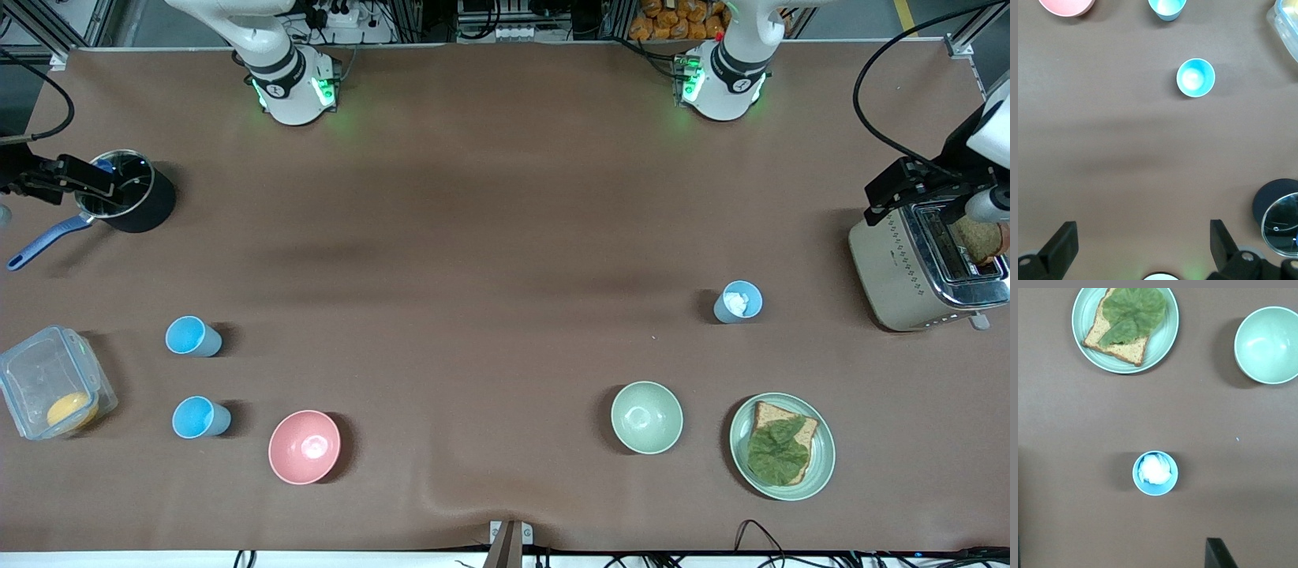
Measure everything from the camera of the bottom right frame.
the paler blue cup seen at (x=1156, y=473) lateral displacement relative to the gripper: right: 5.3 cm
fingertip approach distance the paler blue cup seen at (x=1156, y=473): 43.4 cm
